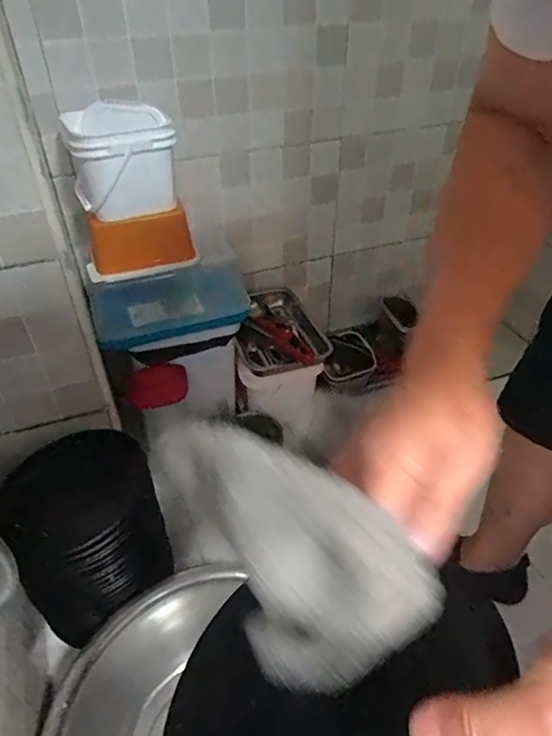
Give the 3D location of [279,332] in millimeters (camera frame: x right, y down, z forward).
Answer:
(8, -80, 1155)

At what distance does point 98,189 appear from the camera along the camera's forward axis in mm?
830

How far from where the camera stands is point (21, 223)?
68.5 centimetres

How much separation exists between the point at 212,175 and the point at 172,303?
30.4cm

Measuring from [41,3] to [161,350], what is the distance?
0.618 metres

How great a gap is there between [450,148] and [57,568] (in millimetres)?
1271

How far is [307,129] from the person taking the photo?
3.665 ft

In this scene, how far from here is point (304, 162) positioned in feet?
3.807

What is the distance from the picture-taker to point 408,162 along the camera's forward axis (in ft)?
4.128

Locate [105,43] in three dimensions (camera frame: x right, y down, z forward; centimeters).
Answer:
(-28.3, -53.9, 84.2)

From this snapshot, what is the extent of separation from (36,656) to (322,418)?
0.782 metres

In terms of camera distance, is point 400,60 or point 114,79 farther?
point 400,60

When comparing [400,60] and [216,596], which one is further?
[400,60]

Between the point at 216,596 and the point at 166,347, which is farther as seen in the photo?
the point at 166,347

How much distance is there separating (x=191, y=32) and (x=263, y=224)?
0.416m

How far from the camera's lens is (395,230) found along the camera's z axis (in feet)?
4.461

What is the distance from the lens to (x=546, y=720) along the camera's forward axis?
0.206 metres

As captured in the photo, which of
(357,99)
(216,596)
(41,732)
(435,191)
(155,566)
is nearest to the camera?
(41,732)

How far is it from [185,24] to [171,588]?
957 mm

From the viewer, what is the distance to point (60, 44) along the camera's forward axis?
92.0 cm

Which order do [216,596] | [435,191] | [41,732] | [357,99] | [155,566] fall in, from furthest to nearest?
[435,191], [357,99], [155,566], [216,596], [41,732]

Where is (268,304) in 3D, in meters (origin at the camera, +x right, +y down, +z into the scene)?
(-0.018, -0.163, 1.302)

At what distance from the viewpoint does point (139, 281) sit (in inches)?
38.00
